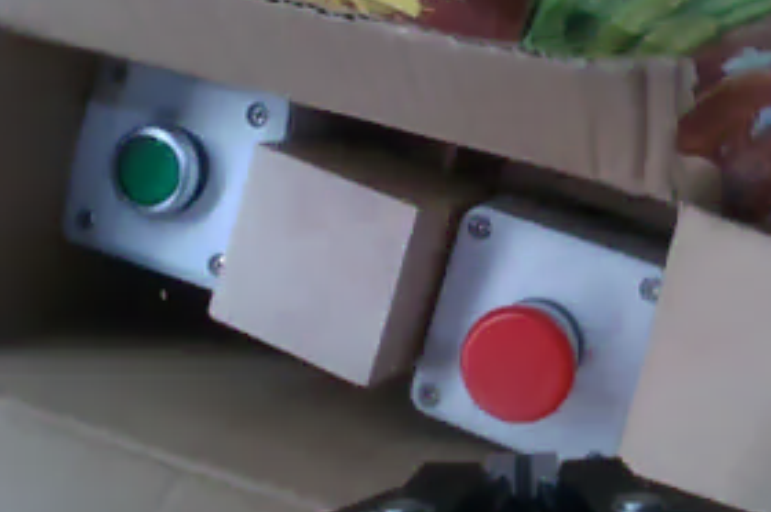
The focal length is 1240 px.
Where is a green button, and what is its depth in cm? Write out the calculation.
Position in the image: (152, 174)
Edges: (121, 145), (172, 195)
Span in pixels = sqrt((172 - 121)**2 + (195 - 145)**2) = 71 px
True span ~ 2.1 cm
Distance = focal length * true span / span in pixels = 1240 * 2.1 / 71 = 36.7 cm
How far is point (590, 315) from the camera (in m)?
0.326
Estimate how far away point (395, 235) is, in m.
0.316
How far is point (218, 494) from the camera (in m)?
0.308
